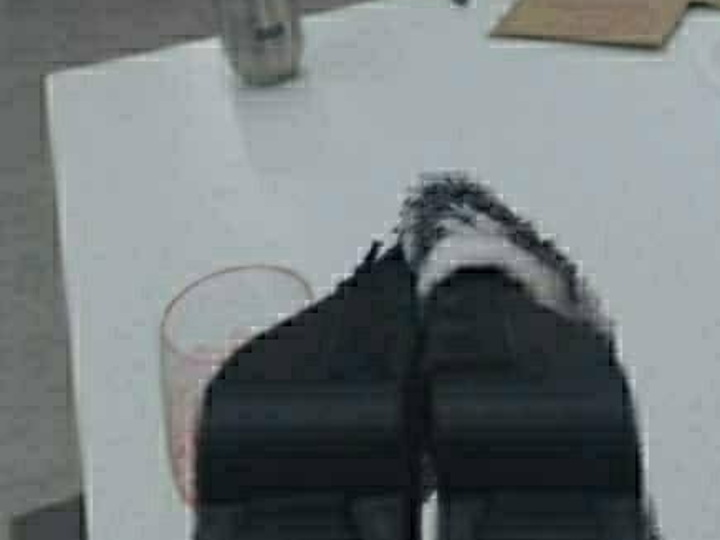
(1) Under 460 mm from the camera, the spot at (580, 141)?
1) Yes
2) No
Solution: 2
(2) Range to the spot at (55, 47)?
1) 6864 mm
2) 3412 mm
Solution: 2
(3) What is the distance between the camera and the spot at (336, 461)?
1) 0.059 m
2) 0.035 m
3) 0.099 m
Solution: 3
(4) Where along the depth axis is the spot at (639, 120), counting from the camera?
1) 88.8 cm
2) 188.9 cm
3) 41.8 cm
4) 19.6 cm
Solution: 1
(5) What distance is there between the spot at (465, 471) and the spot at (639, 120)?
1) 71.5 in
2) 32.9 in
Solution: 2
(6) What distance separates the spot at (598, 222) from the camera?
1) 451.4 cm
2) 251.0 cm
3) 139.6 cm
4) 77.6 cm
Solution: 4
